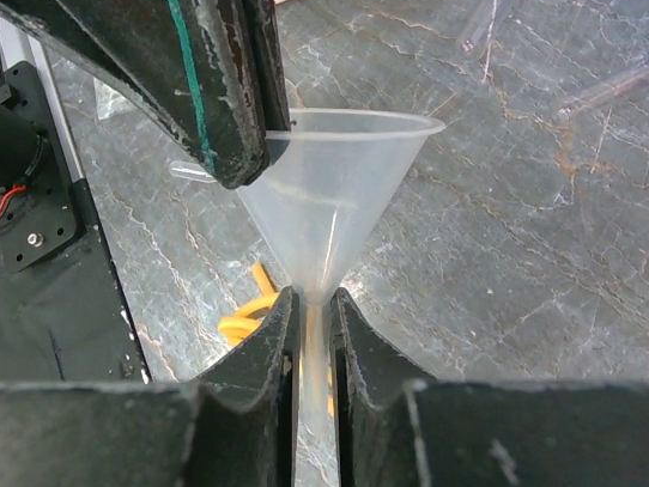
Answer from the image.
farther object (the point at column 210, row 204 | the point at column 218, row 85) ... point at column 210, row 204
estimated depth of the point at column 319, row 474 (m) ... 0.269
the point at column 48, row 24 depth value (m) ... 0.086
